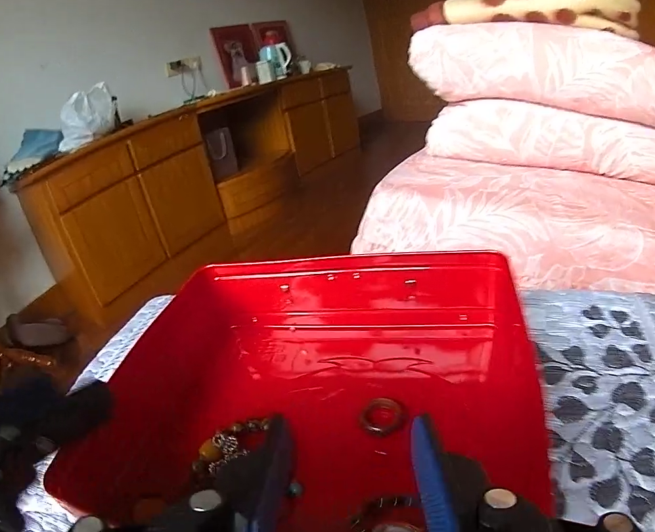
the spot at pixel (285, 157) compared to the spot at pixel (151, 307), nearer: spot at pixel (151, 307)
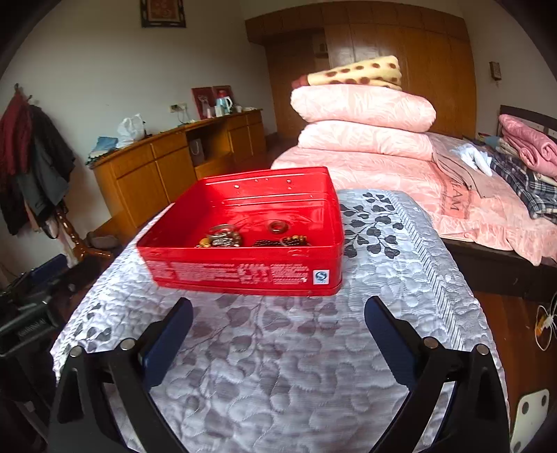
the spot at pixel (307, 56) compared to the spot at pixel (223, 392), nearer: spot at pixel (223, 392)
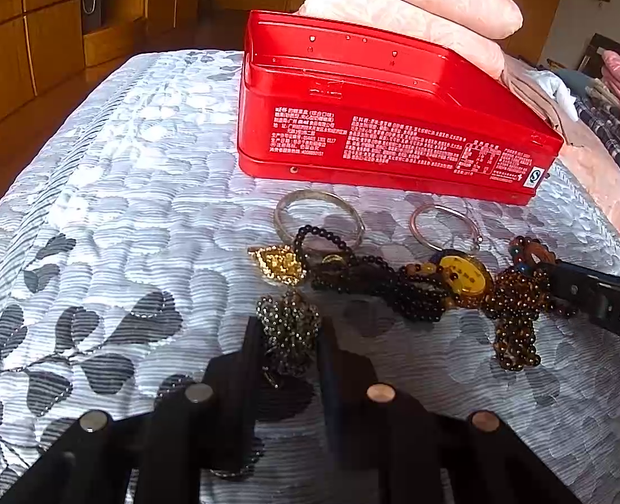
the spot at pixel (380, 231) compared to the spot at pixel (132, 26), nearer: spot at pixel (380, 231)
